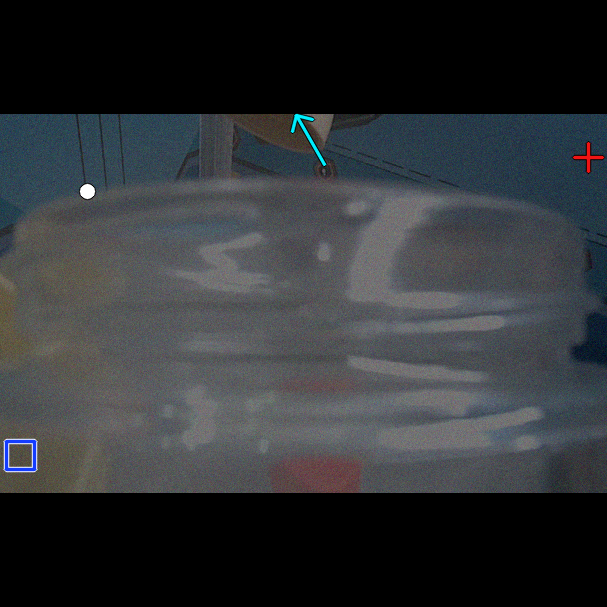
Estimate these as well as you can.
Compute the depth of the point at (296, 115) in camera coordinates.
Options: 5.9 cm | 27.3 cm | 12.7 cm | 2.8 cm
27.3 cm
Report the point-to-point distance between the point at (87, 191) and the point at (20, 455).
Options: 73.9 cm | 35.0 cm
73.9 cm
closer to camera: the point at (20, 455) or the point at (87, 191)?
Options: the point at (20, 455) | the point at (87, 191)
the point at (20, 455)
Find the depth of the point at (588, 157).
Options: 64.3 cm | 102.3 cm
64.3 cm
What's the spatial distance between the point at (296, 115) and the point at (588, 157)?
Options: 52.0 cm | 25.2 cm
52.0 cm
